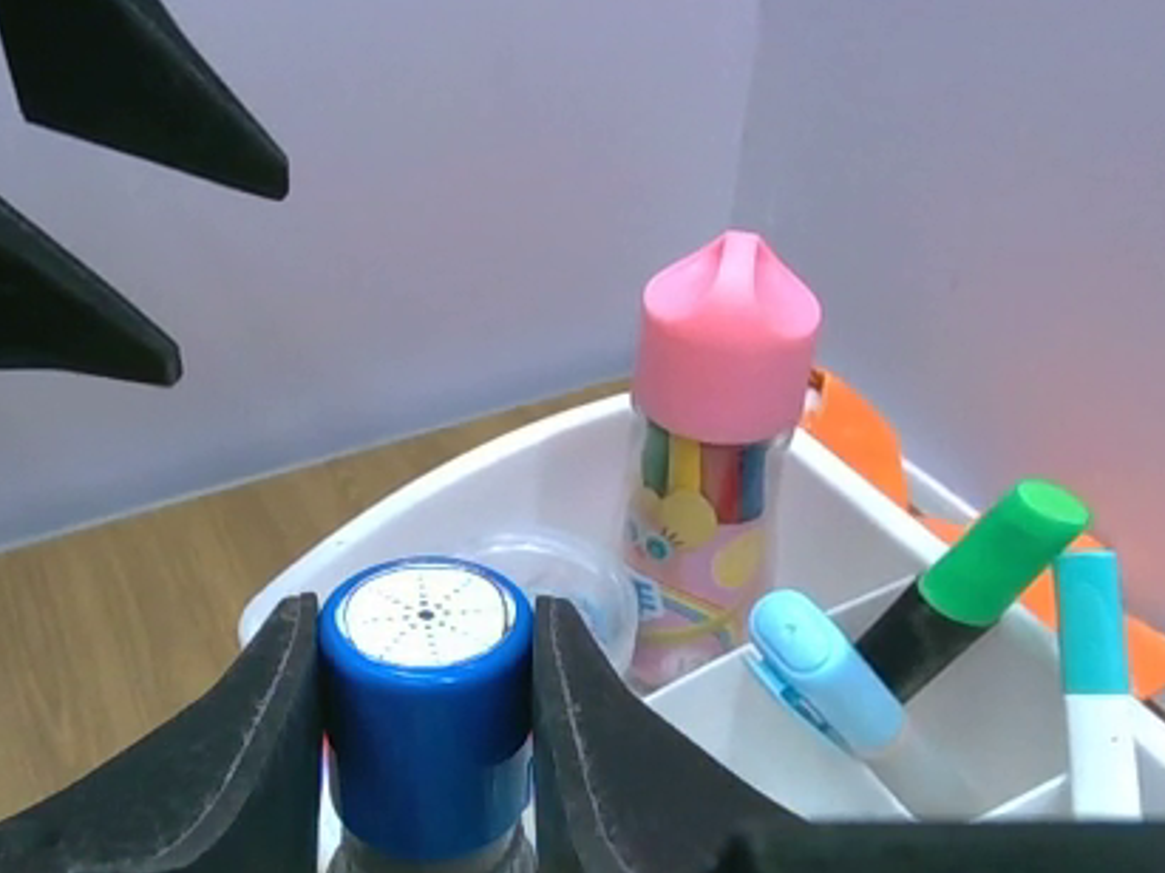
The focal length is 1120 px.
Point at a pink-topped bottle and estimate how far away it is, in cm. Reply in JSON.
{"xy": [732, 324], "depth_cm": 25.1}
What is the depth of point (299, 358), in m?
0.777
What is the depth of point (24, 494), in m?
0.748
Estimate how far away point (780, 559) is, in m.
0.336
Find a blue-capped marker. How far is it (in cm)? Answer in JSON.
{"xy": [806, 664], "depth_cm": 20.7}
